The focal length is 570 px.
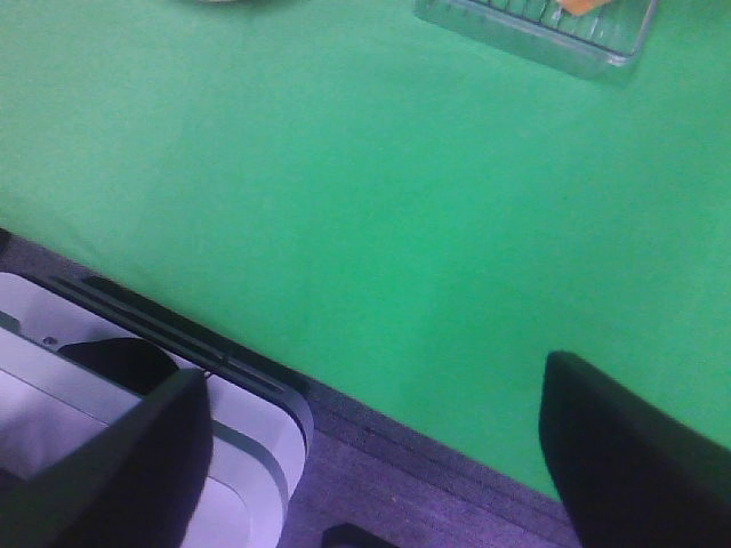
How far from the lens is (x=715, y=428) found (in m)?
0.339

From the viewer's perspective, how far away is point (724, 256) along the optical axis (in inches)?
13.56

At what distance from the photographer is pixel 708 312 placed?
343mm

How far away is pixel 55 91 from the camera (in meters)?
0.355

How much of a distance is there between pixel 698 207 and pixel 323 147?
229mm

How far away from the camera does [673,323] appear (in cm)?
34.2

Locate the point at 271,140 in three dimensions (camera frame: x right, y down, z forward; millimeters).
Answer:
(-58, -69, 351)

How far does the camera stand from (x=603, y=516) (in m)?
0.094

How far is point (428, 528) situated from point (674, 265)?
0.924 metres

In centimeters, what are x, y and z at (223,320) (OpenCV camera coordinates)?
(-8.6, 4.1, 34.8)

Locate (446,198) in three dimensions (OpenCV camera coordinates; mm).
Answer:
(49, -33, 348)

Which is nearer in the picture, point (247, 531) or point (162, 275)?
point (162, 275)

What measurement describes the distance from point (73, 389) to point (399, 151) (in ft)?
1.313

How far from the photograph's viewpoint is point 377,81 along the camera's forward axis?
1.156 ft

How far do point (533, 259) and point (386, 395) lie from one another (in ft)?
0.396

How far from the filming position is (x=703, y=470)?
75mm

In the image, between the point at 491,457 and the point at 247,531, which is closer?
the point at 491,457

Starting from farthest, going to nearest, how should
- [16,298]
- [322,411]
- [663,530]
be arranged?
1. [322,411]
2. [16,298]
3. [663,530]

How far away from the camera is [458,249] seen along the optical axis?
346 mm

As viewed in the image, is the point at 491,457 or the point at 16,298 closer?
the point at 491,457

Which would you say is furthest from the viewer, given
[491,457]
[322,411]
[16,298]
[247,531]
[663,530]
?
[322,411]

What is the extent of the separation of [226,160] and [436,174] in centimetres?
12.9

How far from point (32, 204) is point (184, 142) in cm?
10.0
